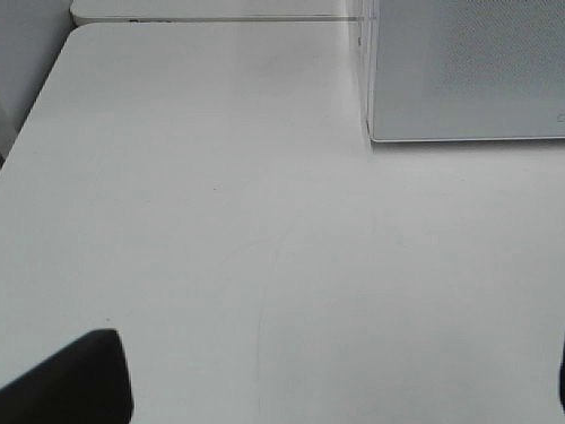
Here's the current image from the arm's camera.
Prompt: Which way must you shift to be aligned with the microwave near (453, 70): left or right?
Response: For the microwave near (453, 70), it's right.

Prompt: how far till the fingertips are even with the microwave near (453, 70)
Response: The microwave near (453, 70): 38.7 centimeters.

